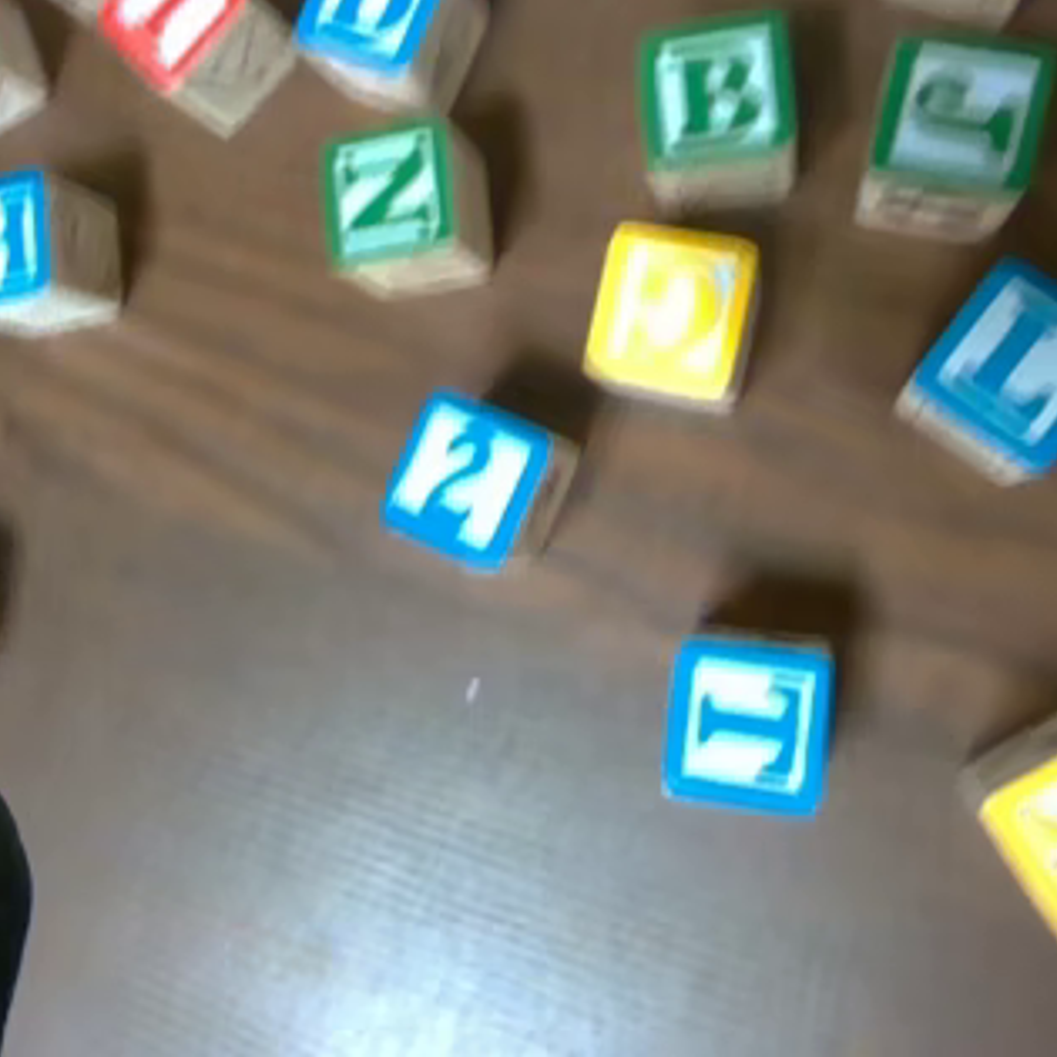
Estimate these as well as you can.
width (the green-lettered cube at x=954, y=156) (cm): 3.0
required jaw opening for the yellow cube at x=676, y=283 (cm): 3.1
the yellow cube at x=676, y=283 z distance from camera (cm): 22.1
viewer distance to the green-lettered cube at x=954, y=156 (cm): 21.1
